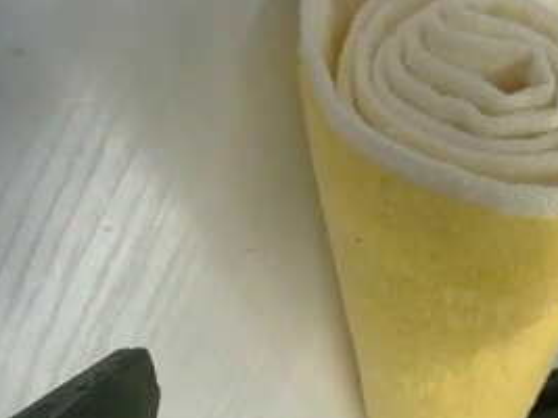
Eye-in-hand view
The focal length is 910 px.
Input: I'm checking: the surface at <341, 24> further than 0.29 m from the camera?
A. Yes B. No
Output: B. No
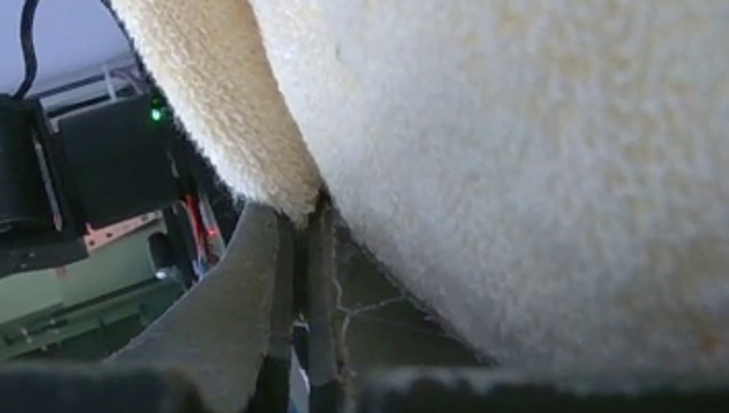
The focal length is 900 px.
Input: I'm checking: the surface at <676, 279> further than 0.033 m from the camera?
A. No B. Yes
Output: B. Yes
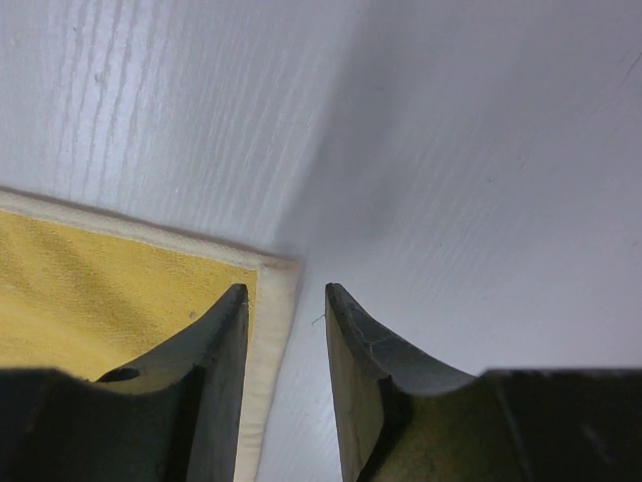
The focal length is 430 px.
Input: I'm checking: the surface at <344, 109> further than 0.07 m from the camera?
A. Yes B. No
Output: A. Yes
